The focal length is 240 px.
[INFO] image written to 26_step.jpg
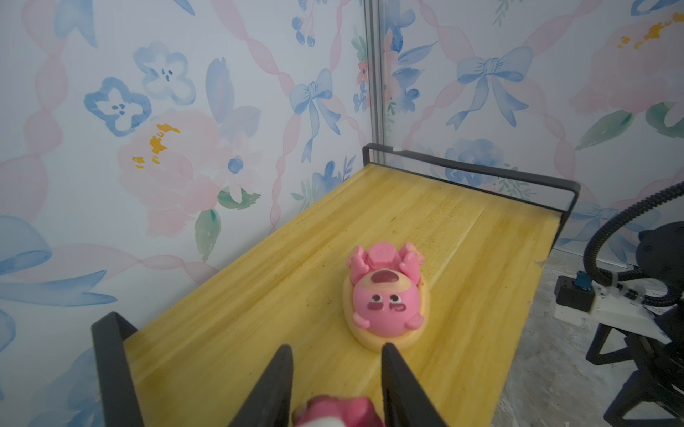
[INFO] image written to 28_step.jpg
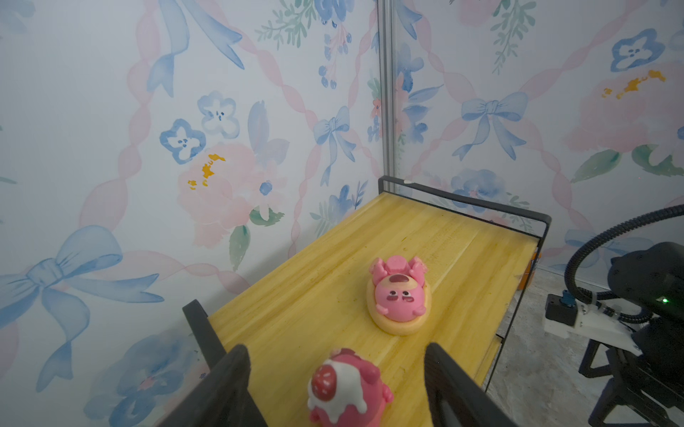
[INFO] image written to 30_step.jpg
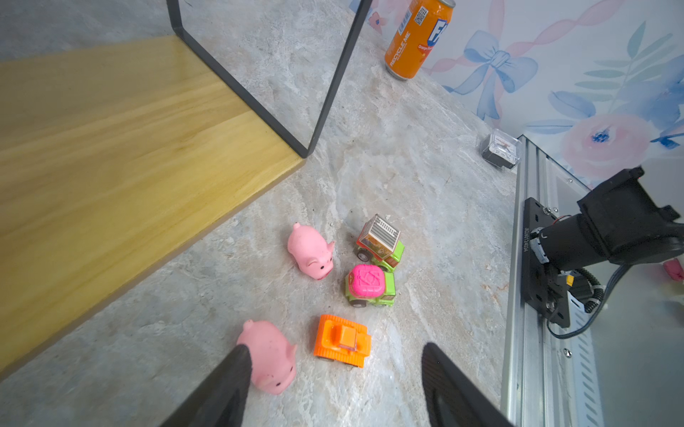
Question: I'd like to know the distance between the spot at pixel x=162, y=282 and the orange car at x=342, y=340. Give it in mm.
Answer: Best guess: 136 millimeters.

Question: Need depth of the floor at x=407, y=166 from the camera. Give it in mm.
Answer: The depth is 341 millimeters.

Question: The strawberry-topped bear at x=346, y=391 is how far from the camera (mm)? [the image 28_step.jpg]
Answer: Roughly 113 millimeters from the viewpoint.

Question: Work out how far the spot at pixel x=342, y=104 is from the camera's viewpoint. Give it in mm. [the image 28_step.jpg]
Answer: Maybe 630 millimeters.

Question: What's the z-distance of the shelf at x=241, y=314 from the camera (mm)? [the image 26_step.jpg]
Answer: The shelf at x=241, y=314 sits about 172 millimeters away.

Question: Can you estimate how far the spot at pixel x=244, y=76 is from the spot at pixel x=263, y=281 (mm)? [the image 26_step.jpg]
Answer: Straight line: 373 millimeters.

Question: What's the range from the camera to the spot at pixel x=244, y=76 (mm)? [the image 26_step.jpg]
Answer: The spot at pixel x=244, y=76 sits about 416 millimeters away.

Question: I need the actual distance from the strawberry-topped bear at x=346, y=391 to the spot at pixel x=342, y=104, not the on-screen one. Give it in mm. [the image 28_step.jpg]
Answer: About 629 millimeters apart.

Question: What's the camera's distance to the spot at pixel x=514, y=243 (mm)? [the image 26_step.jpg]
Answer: 181 millimeters or so.

